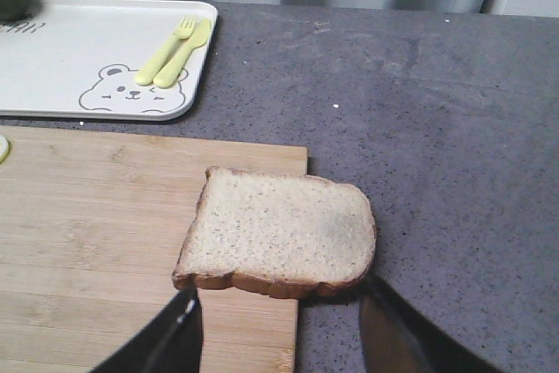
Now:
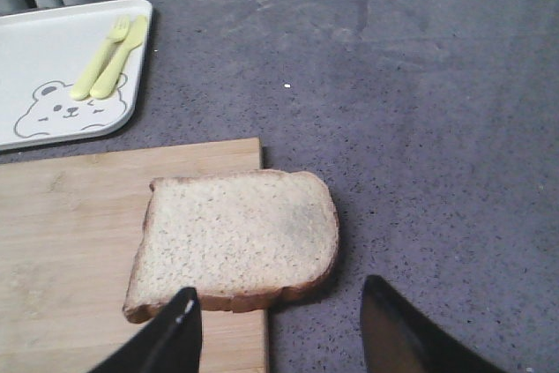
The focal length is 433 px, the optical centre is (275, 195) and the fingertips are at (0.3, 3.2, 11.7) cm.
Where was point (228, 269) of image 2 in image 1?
[272, 257]
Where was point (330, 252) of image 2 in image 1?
[366, 260]
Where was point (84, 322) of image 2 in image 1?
[132, 280]
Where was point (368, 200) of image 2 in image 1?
[401, 222]
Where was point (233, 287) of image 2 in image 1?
[275, 273]
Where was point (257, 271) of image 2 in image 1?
[298, 263]
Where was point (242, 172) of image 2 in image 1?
[291, 174]
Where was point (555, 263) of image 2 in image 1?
out of view
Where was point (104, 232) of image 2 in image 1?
[158, 205]
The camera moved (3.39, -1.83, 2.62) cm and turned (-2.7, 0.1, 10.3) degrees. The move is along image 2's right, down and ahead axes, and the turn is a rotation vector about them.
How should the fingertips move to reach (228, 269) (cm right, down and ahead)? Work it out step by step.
Match in image 1: (272, 257)
Lens distortion: small
Corrected for the turn = (272, 257) rotated by (2.7, -0.1, -10.3) degrees = (281, 236)
Shift in x = 281 − 228 = 53 px
Pixels from centre = 281 − 275 = 6 px
Depth = (focal length × move right − pixels from centre × move ahead) ÷ shift = (433 × 3.39 − 6 × 2.62) ÷ 53 = (1467.87 − 15.72) ÷ 53 = 1452.15 ÷ 53 = 27.4 cm
Right of the camera = (x − centre x) × depth ÷ focal length = (228 − 275) × 27.4 ÷ 433 = -3.0 cm
Down from the camera = (y − centre y) × depth ÷ focal length = (269 − 195) × 27.4 ÷ 433 = 4.7 cm
Offset = (right, down, depth) − fingertips = (-3.0, 4.7, 27.4) − (0.3, 3.2, 11.7) = (-3.3, 1.5, 15.7) cm
Between the fingers? no
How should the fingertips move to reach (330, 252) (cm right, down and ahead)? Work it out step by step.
Match in image 1: (366, 260)
Lens distortion: small
Corrected for the turn = (366, 260) rotated by (2.7, -0.1, -10.3) degrees = (373, 222)
Shift in x = 373 − 330 = 43 px
Pixels from centre = 373 − 275 = 98 px
Depth = (focal length × move right − pixels from centre × move ahead) ÷ shift = (433 × 3.39 − 98 × 2.62) ÷ 43 = (1467.87 − 256.76) ÷ 43 = 1211.11 ÷ 43 = 28.2 cm
Right of the camera = (x − centre x) × depth ÷ focal length = (330 − 275) × 28.2 ÷ 433 = 3.6 cm
Down from the camera = (y − centre y) × depth ÷ focal length = (252 − 195) × 28.2 ÷ 433 = 3.7 cm
Offset = (right, down, depth) − fingertips = (3.6, 3.7, 28.2) − (0.3, 3.2, 11.7) = (3.3, 0.5, 16.5) cm
Between the fingers? no
